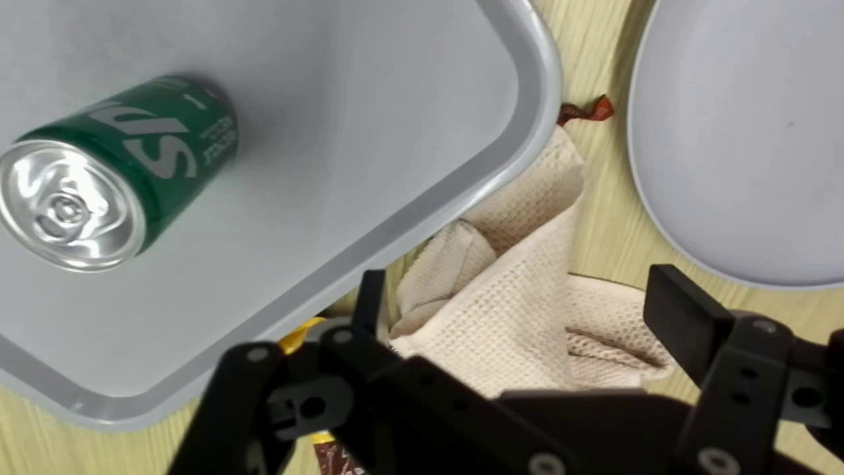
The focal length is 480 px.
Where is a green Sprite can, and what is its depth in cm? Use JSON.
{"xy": [103, 173], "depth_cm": 16.8}
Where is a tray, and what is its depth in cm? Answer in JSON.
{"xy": [393, 93], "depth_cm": 26.0}
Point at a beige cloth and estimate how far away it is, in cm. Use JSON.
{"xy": [523, 325], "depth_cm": 26.7}
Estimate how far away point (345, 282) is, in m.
0.30
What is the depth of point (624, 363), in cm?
31.9
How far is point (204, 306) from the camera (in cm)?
32.3
